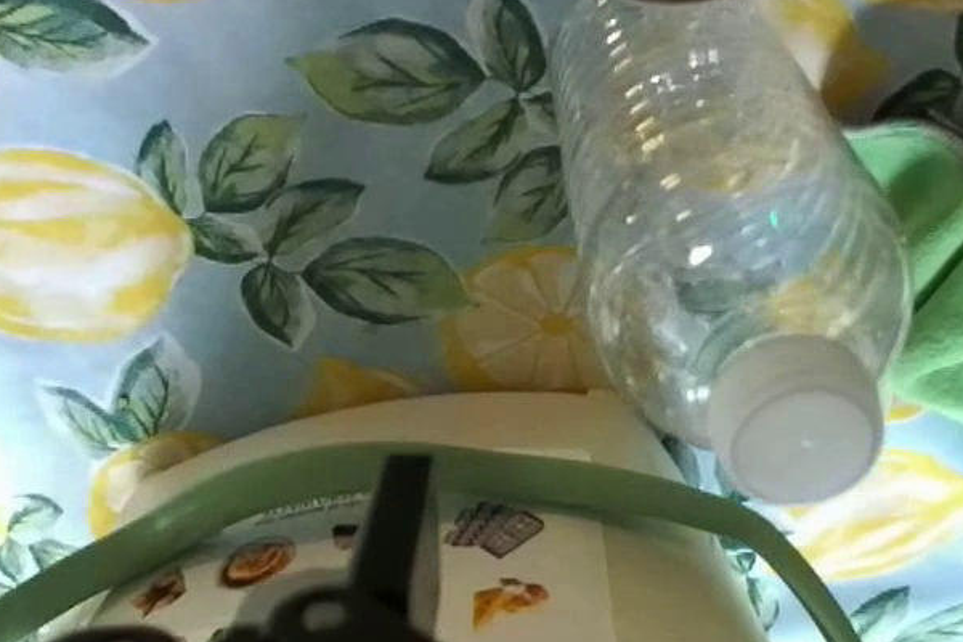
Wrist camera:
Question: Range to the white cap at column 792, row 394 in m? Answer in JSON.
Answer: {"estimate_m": 0.187}

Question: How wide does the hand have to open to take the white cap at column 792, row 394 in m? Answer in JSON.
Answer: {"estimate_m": 0.028}

